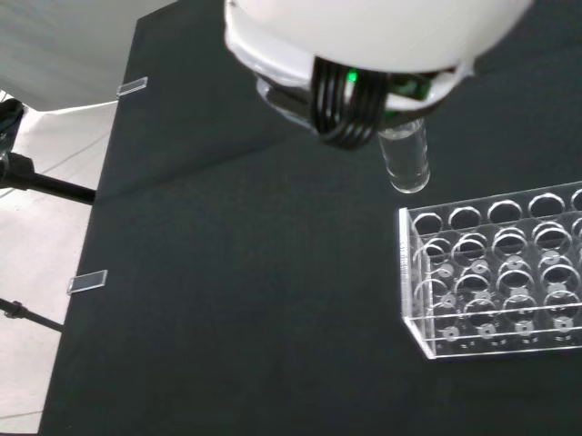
**Question:** Let me know the depth of the surface at (30, 301).
**Answer:** 166.6 cm

**Question:** Judging by depth only, is the surface at (248, 375) nearer to the viewer than the surface at (276, 199)? Write 1 for yes and 0 for no.
**Answer:** 1

**Question:** Could you figure out which of the surface at (377, 272) and the surface at (42, 234) is farther away?
**Answer:** The surface at (42, 234)

**Question:** Which lies at the greater depth: the surface at (276, 139) or the surface at (369, 305)?
**Answer:** The surface at (276, 139)

**Question:** Not the pixel distance, the real one: how far is the surface at (248, 375) from the surface at (42, 234)?
**Answer:** 157.5 cm

**Question:** Give me the direct distance from the surface at (276, 199) to the surface at (276, 139).
**Answer:** 7.6 cm

